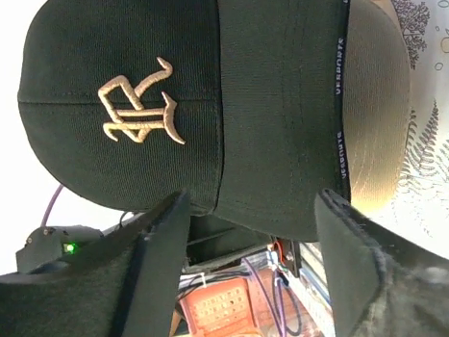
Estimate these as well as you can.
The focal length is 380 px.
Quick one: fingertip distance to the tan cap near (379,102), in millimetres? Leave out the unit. 109
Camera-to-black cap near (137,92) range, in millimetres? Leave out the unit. 200
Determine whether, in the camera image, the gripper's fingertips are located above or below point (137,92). below
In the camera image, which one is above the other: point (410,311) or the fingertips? the fingertips
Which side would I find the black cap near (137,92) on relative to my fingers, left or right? left
